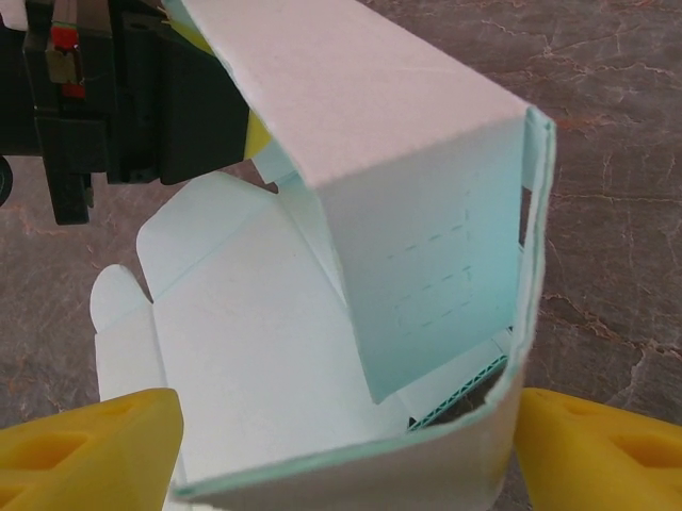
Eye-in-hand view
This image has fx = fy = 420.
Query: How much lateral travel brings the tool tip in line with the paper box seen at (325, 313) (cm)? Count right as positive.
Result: -1.0
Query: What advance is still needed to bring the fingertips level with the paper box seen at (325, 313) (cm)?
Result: 10.6
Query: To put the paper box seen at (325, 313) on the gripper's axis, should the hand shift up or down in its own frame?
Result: down
